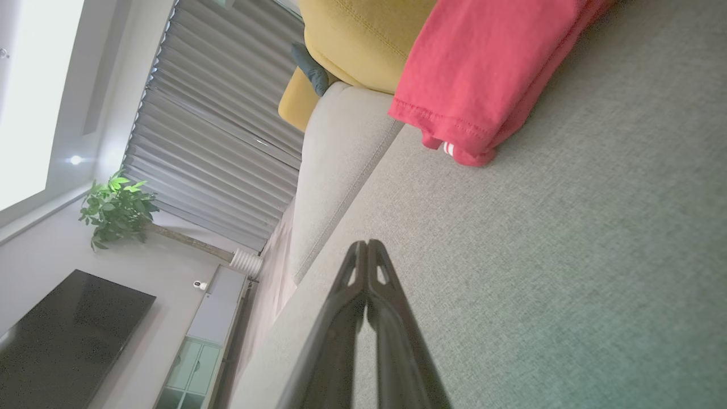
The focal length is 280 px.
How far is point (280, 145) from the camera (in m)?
3.758
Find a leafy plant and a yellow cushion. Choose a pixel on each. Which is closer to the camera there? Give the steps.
Leafy plant: pixel (120, 208), depth ≈ 292.8 cm
Yellow cushion: pixel (362, 32), depth ≈ 48.4 cm
Compare the depths: 48.4 < 292.8
Answer: yellow cushion
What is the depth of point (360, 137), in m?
0.690
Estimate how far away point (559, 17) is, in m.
0.154
